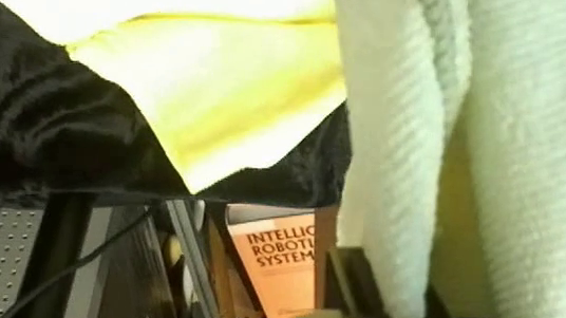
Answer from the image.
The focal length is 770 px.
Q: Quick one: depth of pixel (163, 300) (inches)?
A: 72.8 inches
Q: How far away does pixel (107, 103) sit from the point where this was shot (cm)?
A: 46.0 centimeters
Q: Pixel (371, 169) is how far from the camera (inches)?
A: 5.8 inches
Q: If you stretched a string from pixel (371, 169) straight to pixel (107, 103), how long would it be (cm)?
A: 33.8 centimeters
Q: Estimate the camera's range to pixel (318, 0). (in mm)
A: 395 millimeters
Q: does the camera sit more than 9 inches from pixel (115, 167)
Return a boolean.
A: True
